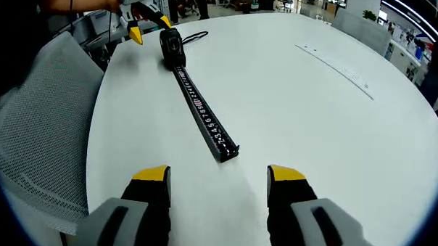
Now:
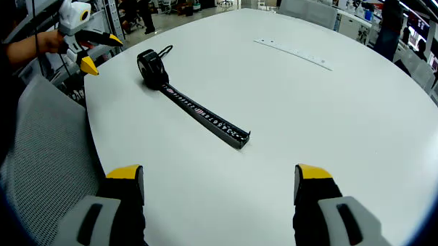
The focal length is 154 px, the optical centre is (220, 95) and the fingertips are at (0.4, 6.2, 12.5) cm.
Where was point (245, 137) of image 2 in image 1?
[231, 150]
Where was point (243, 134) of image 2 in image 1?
[230, 146]
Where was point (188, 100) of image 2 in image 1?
[193, 88]
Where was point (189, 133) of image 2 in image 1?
[180, 124]
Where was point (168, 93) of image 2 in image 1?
[178, 76]
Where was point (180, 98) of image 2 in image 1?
[187, 84]
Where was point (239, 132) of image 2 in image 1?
[228, 141]
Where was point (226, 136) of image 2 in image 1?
[211, 142]
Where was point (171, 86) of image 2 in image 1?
[185, 70]
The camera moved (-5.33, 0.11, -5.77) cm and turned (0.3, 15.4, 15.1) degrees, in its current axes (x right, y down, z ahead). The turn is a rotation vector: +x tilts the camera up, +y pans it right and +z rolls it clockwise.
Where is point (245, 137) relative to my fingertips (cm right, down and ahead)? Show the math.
Same point in image 1: (231, 150)
Lens distortion: small
Corrected for the turn = (231, 150) rotated by (-0.3, -15.4, -15.1) degrees = (204, 152)
Disparity in x = 204 - 245 = -41 px
Pixels from centre = 204 - 220 = -16 px
Depth = (focal length * move right - pixels from centre * move ahead) / disparity = (154 * (-5.33) - (-16) * (-5.77)) / (-41) = (-820.82 - 92.32) / (-41) = -913.14 / (-41) = 22.3 cm
Right of the camera ~ 3.7 cm
Down from the camera ~ 6.3 cm
Offset = (right, down, depth) - fingertips = (3.7, 6.3, 22.3) - (0.4, 6.2, 12.5) = (3.3, 0.1, 9.8) cm
Between the fingers? no
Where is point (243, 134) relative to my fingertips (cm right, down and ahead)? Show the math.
Same point in image 1: (230, 146)
Lens distortion: small
Corrected for the turn = (230, 146) rotated by (-0.3, -15.4, -15.1) degrees = (202, 148)
Disparity in x = 202 - 243 = -41 px
Pixels from centre = 202 - 220 = -18 px
Depth = (focal length * move right - pixels from centre * move ahead) / disparity = (154 * (-5.33) - (-18) * (-5.77)) / (-41) = (-820.82 - 103.86) / (-41) = -924.68 / (-41) = 22.6 cm
Right of the camera ~ 3.5 cm
Down from the camera ~ 5.9 cm
Offset = (right, down, depth) - fingertips = (3.5, 5.9, 22.6) - (0.4, 6.2, 12.5) = (3.1, -0.3, 10.1) cm
Between the fingers? no
